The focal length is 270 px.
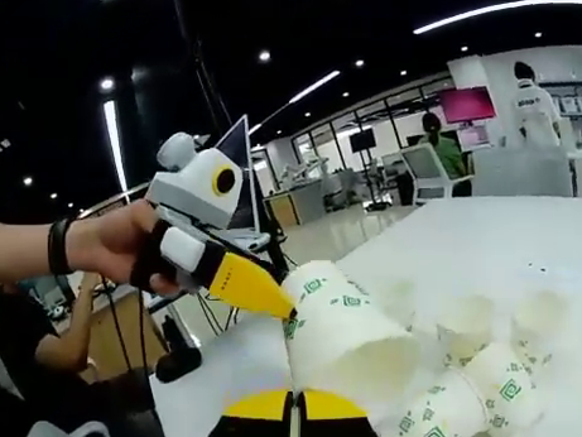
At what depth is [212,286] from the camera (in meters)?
0.146

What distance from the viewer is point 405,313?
0.919 feet

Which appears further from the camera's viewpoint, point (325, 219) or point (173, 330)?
point (325, 219)

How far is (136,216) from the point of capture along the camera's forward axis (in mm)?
209

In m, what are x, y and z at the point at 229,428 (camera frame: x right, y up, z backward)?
(-0.020, -0.064, -0.062)

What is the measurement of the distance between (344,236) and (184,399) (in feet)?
10.862

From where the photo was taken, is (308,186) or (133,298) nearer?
(133,298)

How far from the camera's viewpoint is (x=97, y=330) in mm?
1266

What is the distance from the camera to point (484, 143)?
86.55 inches

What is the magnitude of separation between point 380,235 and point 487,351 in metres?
0.655

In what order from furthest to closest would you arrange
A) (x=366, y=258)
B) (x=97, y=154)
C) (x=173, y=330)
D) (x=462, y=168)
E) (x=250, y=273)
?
1. (x=97, y=154)
2. (x=462, y=168)
3. (x=173, y=330)
4. (x=366, y=258)
5. (x=250, y=273)

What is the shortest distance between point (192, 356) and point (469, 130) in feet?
10.053

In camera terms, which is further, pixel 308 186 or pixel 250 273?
pixel 308 186

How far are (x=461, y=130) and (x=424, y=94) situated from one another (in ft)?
8.164

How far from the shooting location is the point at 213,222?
240 millimetres

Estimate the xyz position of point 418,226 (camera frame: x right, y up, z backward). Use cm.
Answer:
(39.6, -1.5, -76.5)

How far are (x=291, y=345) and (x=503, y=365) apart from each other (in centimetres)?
18.8

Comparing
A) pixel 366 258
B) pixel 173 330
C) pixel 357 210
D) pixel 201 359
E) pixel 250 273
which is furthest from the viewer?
pixel 357 210

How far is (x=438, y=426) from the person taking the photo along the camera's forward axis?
0.130 metres

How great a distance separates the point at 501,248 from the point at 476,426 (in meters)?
0.466

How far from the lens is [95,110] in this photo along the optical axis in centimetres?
231.5

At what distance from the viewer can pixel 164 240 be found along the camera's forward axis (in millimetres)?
163

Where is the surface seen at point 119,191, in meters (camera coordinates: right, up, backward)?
(-3.864, 0.763, -5.133)
